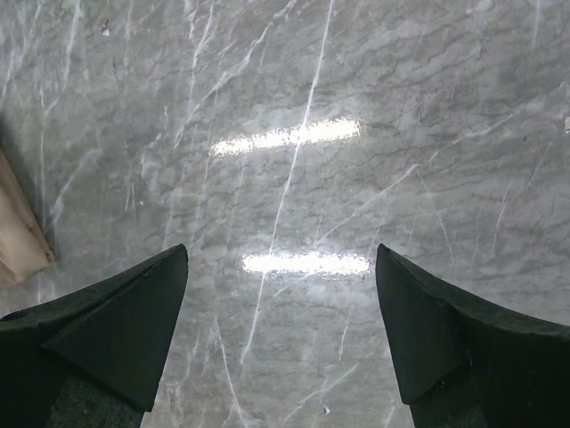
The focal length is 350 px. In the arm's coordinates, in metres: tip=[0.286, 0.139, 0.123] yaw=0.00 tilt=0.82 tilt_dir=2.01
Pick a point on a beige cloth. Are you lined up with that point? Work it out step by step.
Beige cloth: pixel (27, 253)
Where the gripper would land, going straight down: (352, 216)
Error right in the picture ~ -0.364 m
Error up in the picture ~ -0.064 m
Picture right, in the arm's axes = (cos(yaw), sin(yaw)) = (cos(0.00), sin(0.00)) = (1.000, 0.000)
Picture up, in the arm's axes = (-sin(yaw), cos(yaw)) = (0.000, 1.000)
Move = error right * picture right + error up * picture up = -0.364 * (1.000, 0.000) + (-0.064) * (0.000, 1.000) = (-0.364, -0.064) m
Goal = tip + move = (0.286, 0.139) + (-0.364, -0.064) = (-0.078, 0.075) m
Length of the move = sqrt((-0.364)**2 + (-0.064)**2) = 0.370 m
Lined up (within 0.02 m)? 0.370 >= 0.02, so no
